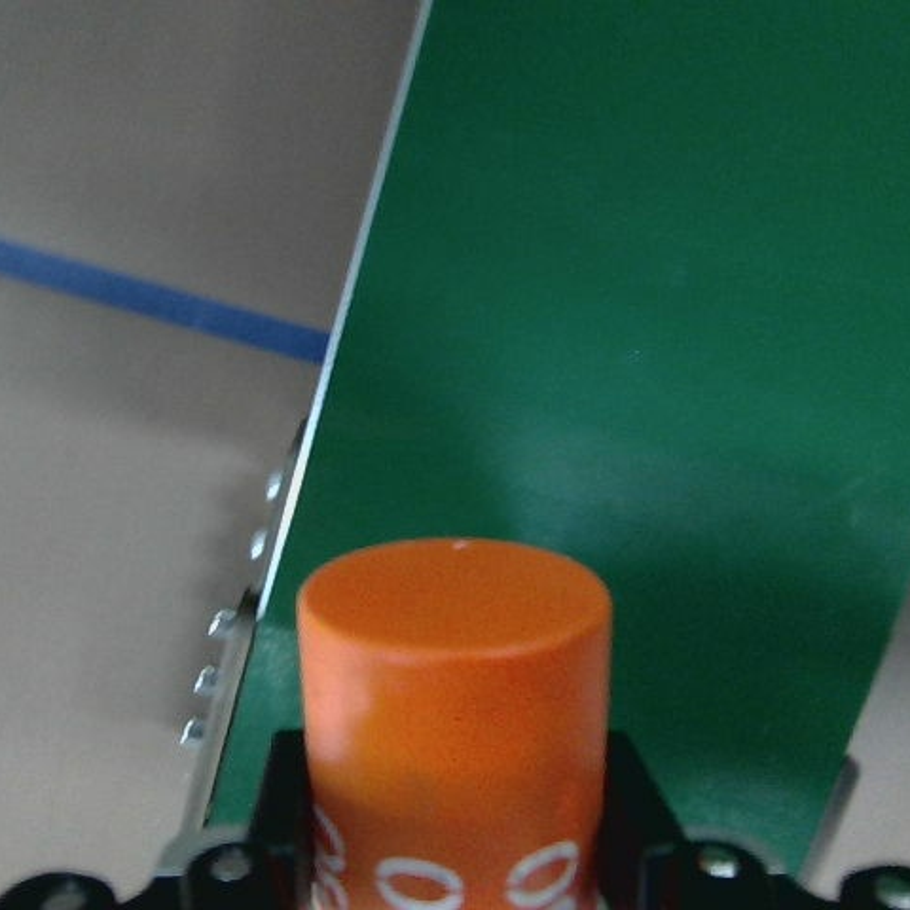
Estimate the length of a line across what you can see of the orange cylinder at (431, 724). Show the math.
Real size ~ 4.5 cm
Edges: (306, 724), (605, 724)
Size in the image = 605 - 306 = 299 px
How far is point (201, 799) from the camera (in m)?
0.211
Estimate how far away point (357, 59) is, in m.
0.251
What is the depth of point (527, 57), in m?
0.183
